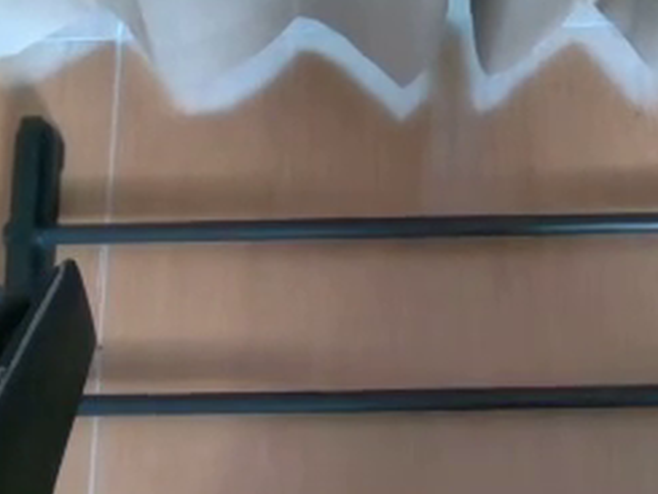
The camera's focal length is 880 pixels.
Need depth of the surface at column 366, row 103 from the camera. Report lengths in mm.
890 mm.

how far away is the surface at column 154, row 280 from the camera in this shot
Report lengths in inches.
32.4 in.

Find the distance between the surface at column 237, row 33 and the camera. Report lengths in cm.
84.1 cm.

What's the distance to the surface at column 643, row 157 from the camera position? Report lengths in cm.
85.5 cm.

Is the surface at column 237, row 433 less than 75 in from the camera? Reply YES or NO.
YES.

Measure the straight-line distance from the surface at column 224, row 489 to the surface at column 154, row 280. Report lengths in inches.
8.1 in.

